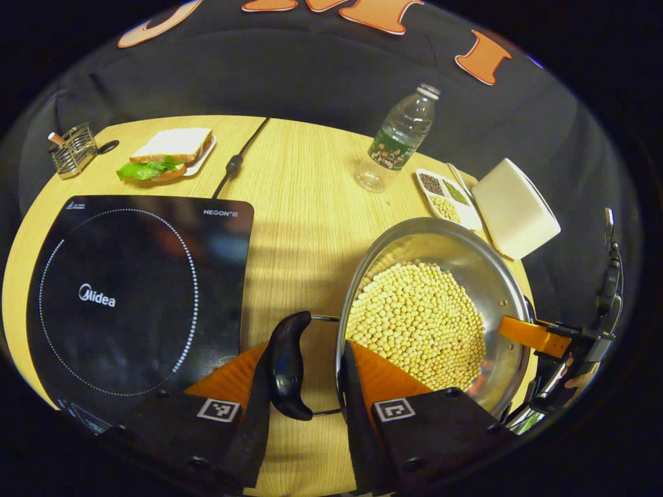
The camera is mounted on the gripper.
(1) Next: the spot at pixel <358, 215> or the spot at pixel <474, 347>, which is closer to the camera? Tell me briefly.
Solution: Should be the spot at pixel <474, 347>.
(2) Which is nearer to the camera, would you say: the spot at pixel <286, 119> or the spot at pixel <160, 349>? Tell me briefly.
Solution: That's the spot at pixel <160, 349>.
(3) Looking from the camera, how much further away is the spot at pixel <246, 92> than the spot at pixel <393, 350>? Tell me briefly.
Solution: About 16.5 cm further away.
